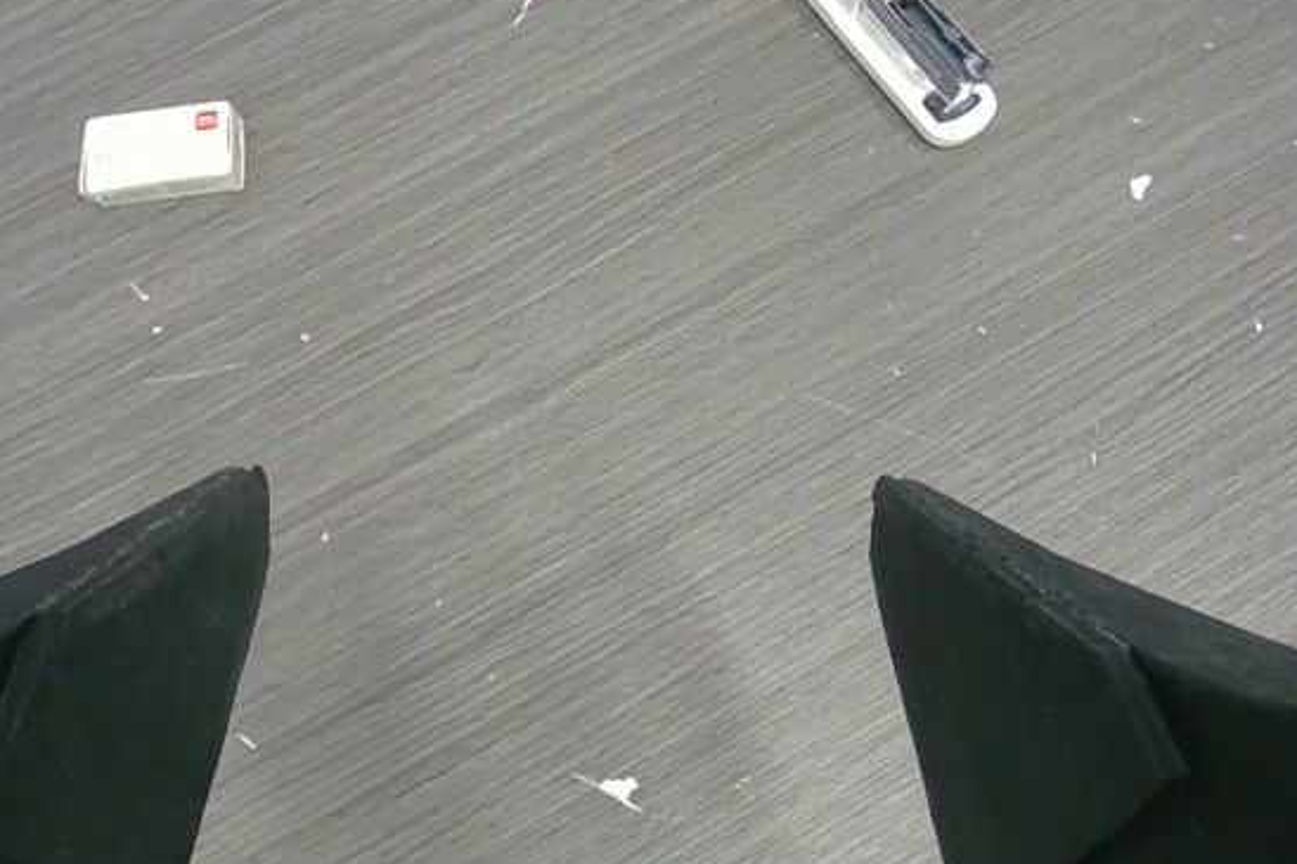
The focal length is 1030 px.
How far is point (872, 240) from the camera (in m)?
0.368
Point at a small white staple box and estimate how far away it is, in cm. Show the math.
Pixel: (162, 155)
Edge pixels: (81, 164), (243, 144)
Size in pixels = √((243 - 81)² + (164 - 144)²) = 163 px
Actual size ≈ 6.0 cm
Distance from the camera = focal length × actual size / size in pixels = 1030 × 6.0 / 163 = 37.9 cm
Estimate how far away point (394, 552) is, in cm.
34.6
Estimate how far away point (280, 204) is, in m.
0.384
